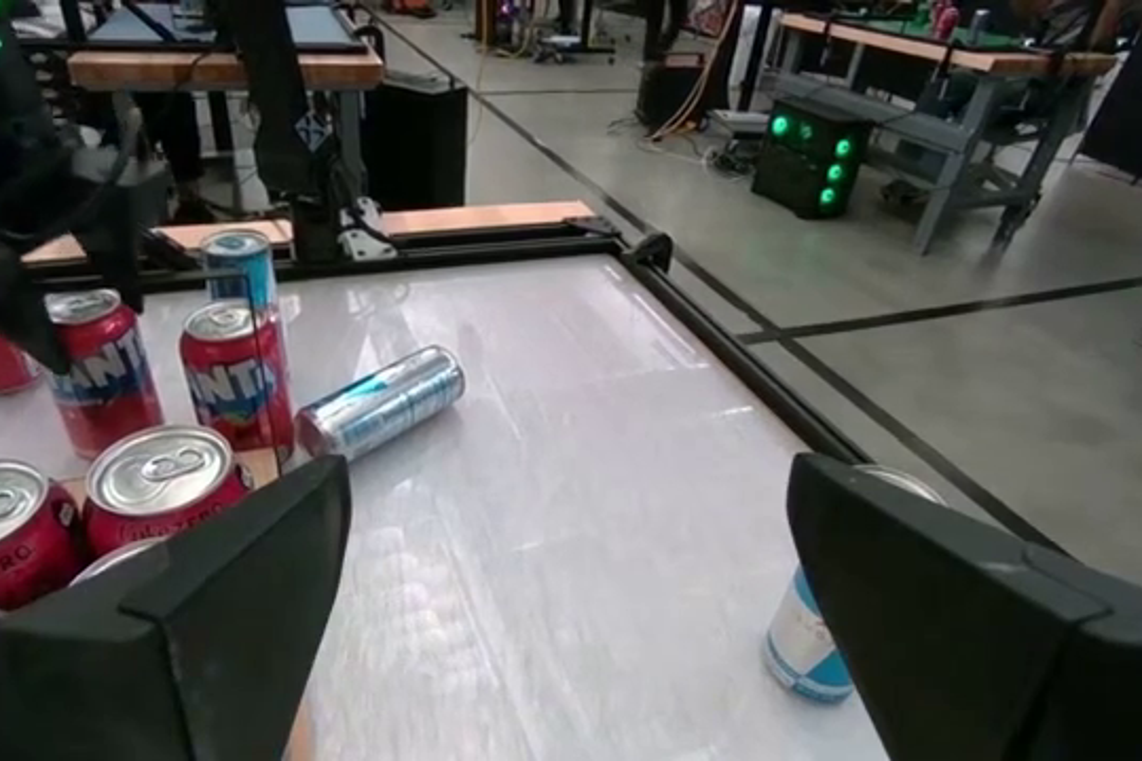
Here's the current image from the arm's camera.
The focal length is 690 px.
Q: If the gripper ignored the item closer to the image's bottom edge, which of the silver-blue can seen at column 362, row 415 or the slim blue-and-silver can seen at column 802, row 658 would it pick?
A: the silver-blue can
Q: If the arm picks up the slim blue-and-silver can seen at column 802, row 658 and sets it down on the silver-topped can seen at column 168, row 478, is its sideways motion in the image leftward?
A: yes
Q: From the camera's view, would pushing the slim blue-and-silver can seen at column 802, row 658 on its left side make it slide toward the red can seen at column 102, row 390?
A: no
